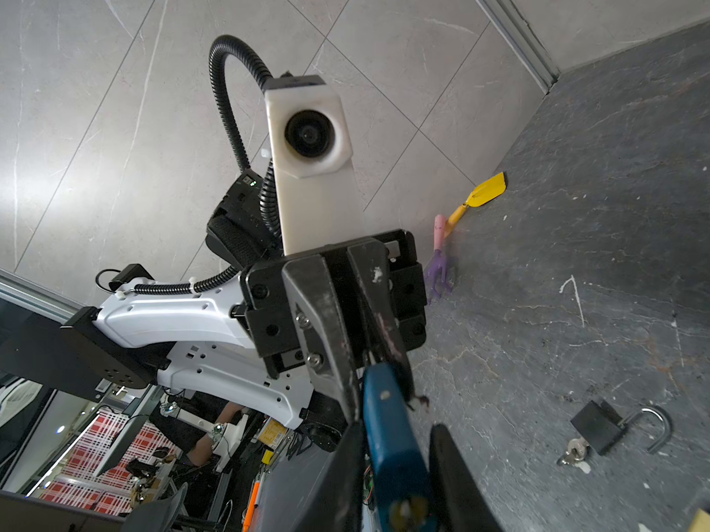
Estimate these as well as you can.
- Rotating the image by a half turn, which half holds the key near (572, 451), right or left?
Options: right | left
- left
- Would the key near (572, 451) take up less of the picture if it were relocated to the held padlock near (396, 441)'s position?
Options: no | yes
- no
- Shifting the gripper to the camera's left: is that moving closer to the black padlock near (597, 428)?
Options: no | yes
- no
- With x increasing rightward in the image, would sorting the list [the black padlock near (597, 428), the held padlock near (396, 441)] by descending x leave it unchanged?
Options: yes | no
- yes
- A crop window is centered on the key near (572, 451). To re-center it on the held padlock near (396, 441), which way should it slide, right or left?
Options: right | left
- left
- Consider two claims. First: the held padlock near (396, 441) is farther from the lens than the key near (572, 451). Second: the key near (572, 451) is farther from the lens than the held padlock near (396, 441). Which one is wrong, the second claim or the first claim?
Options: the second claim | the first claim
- the first claim
